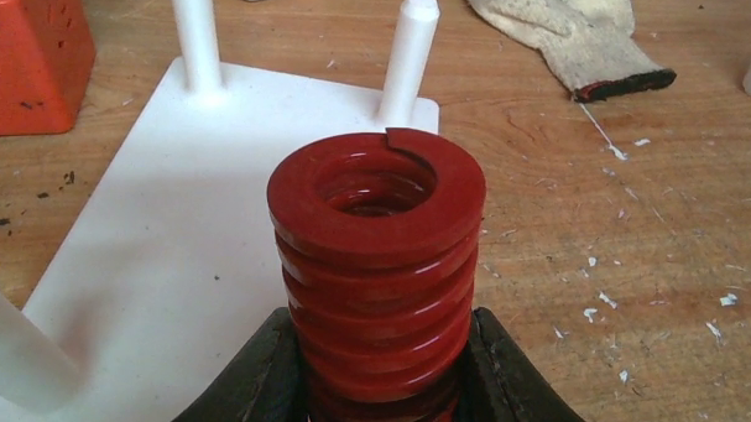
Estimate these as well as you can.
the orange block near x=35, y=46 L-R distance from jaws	Left by 123 millimetres.
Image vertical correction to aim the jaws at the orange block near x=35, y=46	Up.
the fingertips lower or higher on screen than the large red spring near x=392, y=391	Higher.
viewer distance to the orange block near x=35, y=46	167 millimetres.
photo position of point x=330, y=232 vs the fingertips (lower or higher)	Higher.
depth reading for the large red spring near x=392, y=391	74 millimetres.
